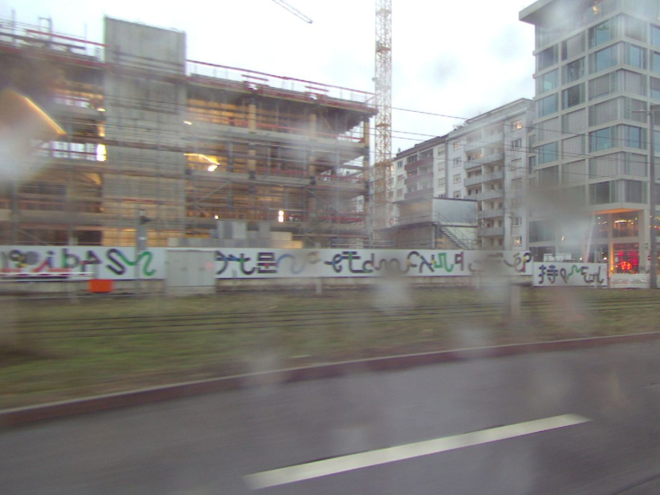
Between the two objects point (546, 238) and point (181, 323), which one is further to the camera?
point (546, 238)

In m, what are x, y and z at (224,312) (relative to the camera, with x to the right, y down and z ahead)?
(-3.25, 1.96, 17.33)

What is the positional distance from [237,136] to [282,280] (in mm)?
14405

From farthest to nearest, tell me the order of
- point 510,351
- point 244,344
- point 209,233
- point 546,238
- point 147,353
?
point 546,238 → point 209,233 → point 244,344 → point 147,353 → point 510,351

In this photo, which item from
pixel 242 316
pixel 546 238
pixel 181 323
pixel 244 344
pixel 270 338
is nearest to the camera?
pixel 244 344

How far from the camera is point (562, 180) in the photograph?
215 feet

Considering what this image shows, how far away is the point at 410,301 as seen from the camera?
2128cm

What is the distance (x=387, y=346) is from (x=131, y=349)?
4.35 meters

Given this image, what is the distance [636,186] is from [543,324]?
57.8 meters

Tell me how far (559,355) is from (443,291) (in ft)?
61.7

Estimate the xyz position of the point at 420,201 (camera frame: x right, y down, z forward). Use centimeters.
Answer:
(1003, -489, 5882)

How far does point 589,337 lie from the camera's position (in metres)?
9.05

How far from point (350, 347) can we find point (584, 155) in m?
63.2

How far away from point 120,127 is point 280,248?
15445 millimetres

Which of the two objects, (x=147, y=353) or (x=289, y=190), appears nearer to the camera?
(x=147, y=353)

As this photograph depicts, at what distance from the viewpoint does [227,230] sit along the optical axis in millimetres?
38946

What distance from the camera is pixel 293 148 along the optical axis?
47.3 m

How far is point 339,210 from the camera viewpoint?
157ft

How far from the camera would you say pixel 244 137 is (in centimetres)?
4716

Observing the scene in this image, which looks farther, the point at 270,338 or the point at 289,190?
the point at 289,190

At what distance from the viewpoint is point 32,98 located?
8.93m

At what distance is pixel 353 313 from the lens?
16.3 metres

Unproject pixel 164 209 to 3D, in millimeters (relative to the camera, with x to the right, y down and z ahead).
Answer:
(-12764, -2839, 44027)
